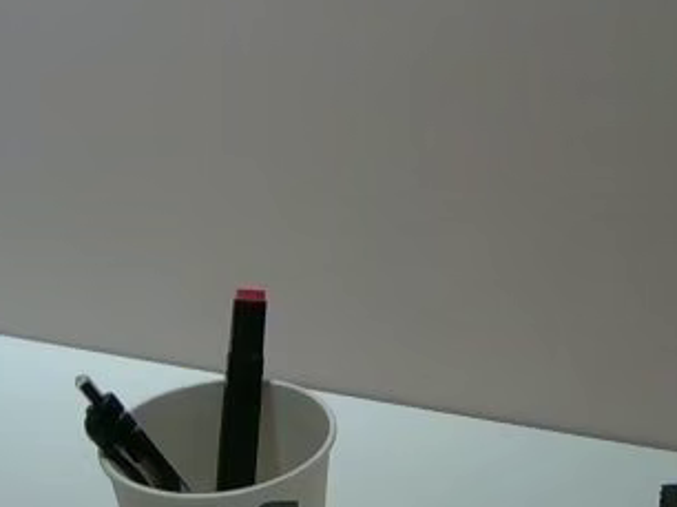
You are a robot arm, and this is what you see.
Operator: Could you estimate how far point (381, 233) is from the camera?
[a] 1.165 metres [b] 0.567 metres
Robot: b
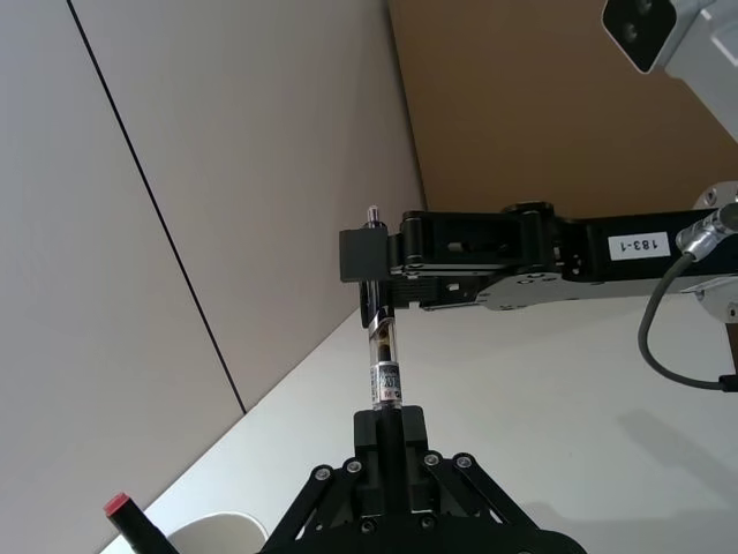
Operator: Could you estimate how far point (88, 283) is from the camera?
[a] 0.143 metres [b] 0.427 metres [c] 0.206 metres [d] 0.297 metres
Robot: b
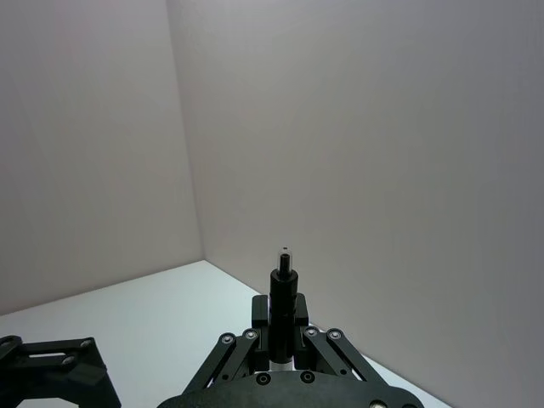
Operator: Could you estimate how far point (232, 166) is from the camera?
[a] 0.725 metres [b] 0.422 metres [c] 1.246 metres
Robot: a
